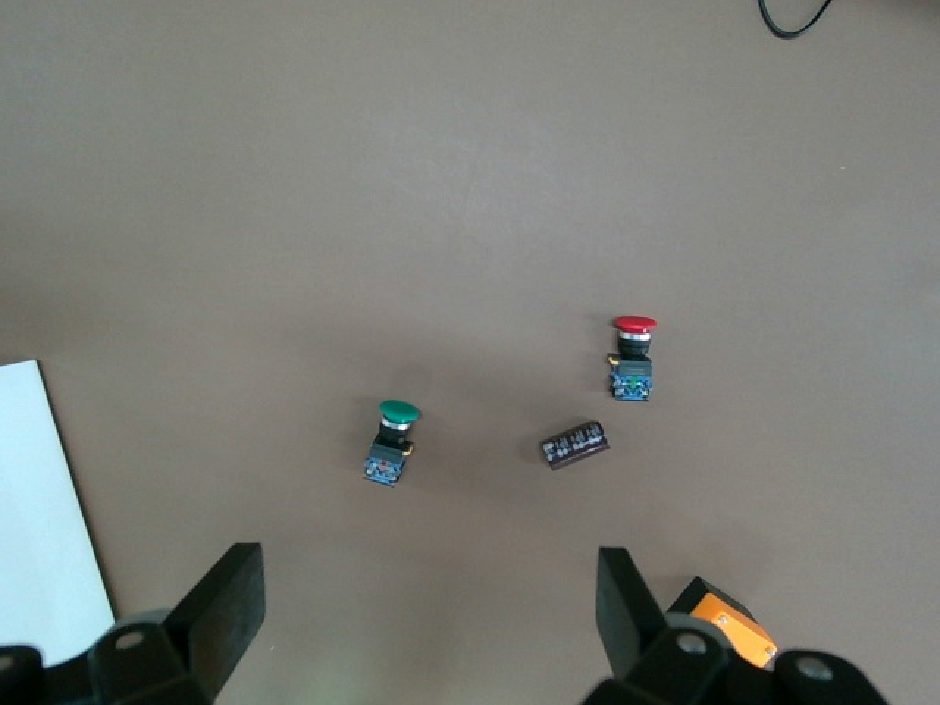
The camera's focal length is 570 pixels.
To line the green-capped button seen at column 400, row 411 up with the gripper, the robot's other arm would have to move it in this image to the right.
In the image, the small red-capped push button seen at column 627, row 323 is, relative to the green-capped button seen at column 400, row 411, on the right.
